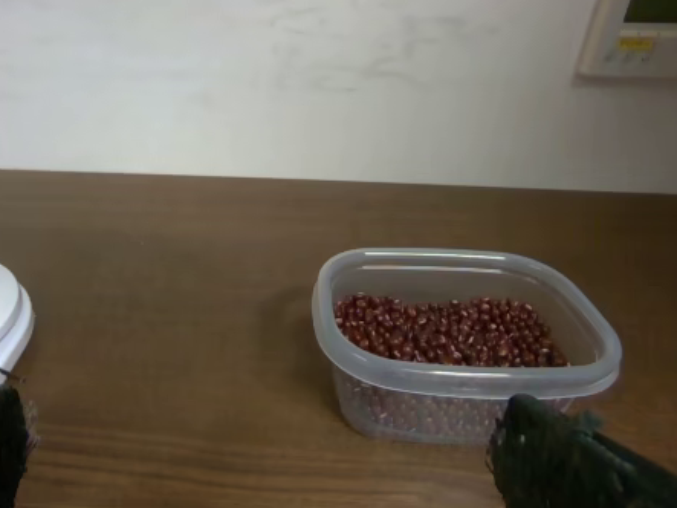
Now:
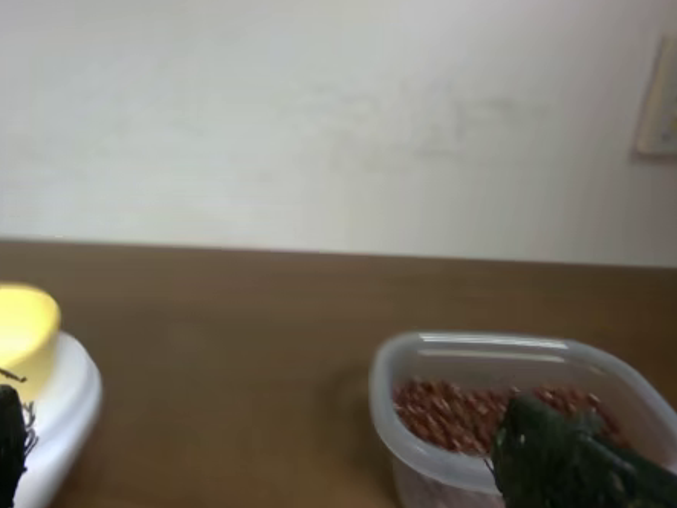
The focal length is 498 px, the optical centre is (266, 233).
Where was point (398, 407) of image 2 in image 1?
[339, 320]
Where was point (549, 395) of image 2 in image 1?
[486, 306]
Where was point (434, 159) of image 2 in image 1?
[383, 80]
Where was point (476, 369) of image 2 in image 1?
[417, 283]
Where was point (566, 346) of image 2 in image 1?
[504, 258]
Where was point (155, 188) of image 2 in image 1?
[89, 109]
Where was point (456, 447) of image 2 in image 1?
[396, 356]
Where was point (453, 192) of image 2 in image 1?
[400, 114]
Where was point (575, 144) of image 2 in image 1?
[521, 66]
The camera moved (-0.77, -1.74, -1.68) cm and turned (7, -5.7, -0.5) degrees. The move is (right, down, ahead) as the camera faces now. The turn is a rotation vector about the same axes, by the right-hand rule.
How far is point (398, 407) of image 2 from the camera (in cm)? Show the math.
Same point in image 1: (339, 320)
Lens distortion: small
With the camera's turn undone = (339, 320) rotated by (-7, 5.7, 0.5) degrees = (393, 388)
Shift in y = 388 − 407 = -19 px
Pixels from centre = 388 − 233 = 155 px
Depth = (focal length × move down − pixels from centre × move ahead) ÷ shift = (498 × (-1.74) − 155 × (-1.68)) ÷ (-19) = (-866.52 − (-260.4)) ÷ (-19) = -606.12 ÷ (-19) = 31.9 cm
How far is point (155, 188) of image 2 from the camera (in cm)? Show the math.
Same point in image 1: (89, 109)
Lens distortion: small
With the camera's turn undone = (89, 109) rotated by (-7, 5.7, 0.5) degrees = (147, 173)
Shift in y = 173 − 188 = -15 px
Pixels from centre = 173 − 233 = -60 px
Depth = (focal length × move down − pixels from centre × move ahead) ÷ shift = (498 × (-1.74) − (-60) × (-1.68)) ÷ (-15) = (-866.52 − 100.8) ÷ (-15) = -967.32 ÷ (-15) = 64.5 cm
